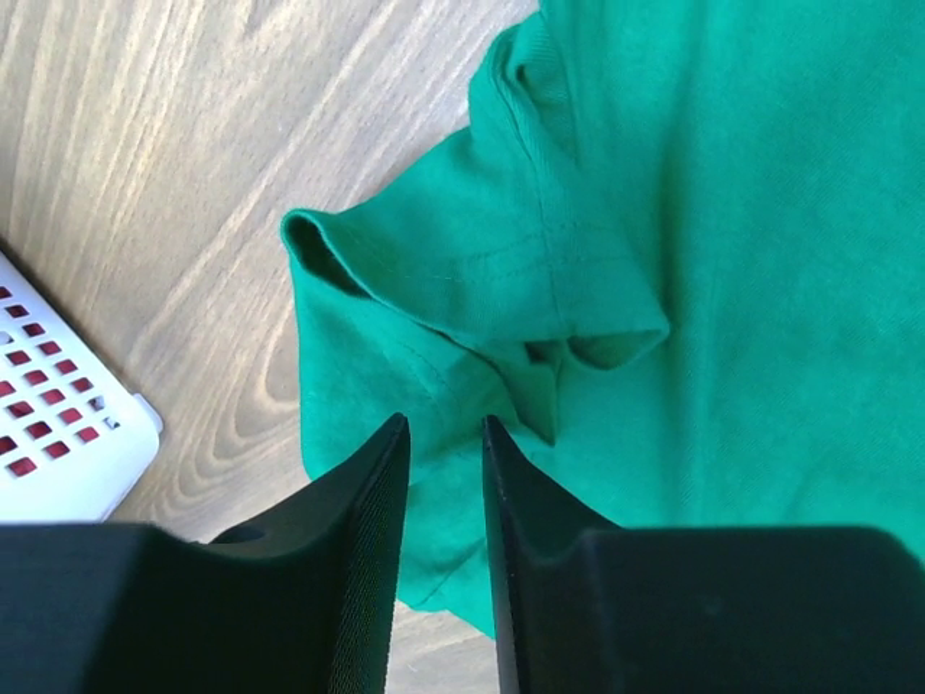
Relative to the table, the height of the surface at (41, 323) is 0.017 metres.
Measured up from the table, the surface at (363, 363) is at 0.026 metres.
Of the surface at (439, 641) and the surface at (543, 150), the surface at (543, 150) is higher.
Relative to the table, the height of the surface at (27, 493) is 0.068 metres.
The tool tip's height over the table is 0.032 metres.
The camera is 0.139 metres above the table.
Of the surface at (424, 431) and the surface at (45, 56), the surface at (45, 56) is lower.
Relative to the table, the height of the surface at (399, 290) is 0.042 metres.
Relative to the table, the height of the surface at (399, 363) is 0.023 metres.
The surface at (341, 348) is 0.028 metres above the table.
